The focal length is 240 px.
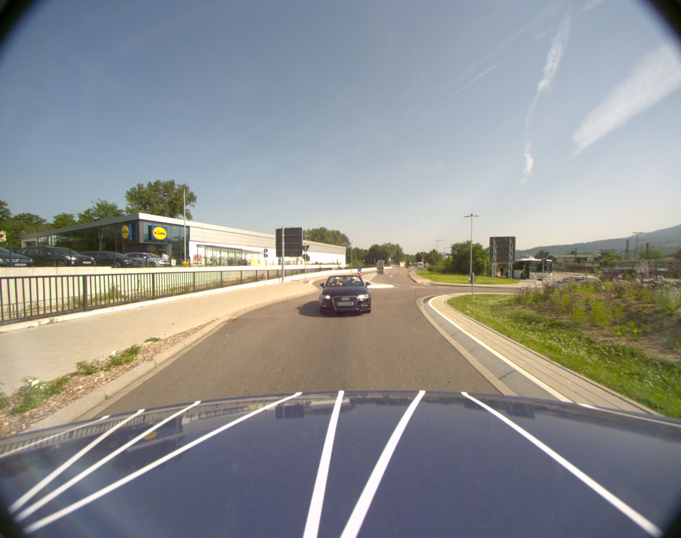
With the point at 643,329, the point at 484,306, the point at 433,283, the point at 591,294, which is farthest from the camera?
the point at 433,283

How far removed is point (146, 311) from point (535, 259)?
45.6 metres

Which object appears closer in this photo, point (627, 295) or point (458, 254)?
point (627, 295)

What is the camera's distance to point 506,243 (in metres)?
32.3

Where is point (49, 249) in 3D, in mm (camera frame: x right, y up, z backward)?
(-19030, 1422, -15582)

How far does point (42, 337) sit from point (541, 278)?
43.6 m

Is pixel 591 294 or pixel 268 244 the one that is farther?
pixel 268 244

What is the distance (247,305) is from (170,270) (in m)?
16.0

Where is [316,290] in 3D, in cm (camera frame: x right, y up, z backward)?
(-189, -143, -1767)

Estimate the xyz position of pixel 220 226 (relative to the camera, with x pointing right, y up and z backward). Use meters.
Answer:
(-21.00, 7.85, -41.43)

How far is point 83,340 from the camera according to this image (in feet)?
18.7

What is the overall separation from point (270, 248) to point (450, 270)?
4080 centimetres

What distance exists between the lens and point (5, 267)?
38.6 ft

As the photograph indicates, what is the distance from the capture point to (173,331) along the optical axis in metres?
6.48

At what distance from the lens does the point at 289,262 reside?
60625 millimetres

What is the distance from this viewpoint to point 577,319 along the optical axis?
5.71 metres

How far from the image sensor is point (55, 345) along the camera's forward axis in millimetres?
5318

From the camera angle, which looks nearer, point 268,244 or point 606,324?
point 606,324

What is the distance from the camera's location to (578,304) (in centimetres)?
662

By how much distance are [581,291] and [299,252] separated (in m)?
20.1

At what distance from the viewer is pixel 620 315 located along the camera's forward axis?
5.33m

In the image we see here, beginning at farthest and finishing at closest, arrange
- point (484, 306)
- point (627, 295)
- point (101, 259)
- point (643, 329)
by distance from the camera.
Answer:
point (101, 259)
point (484, 306)
point (627, 295)
point (643, 329)

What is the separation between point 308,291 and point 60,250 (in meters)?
16.8
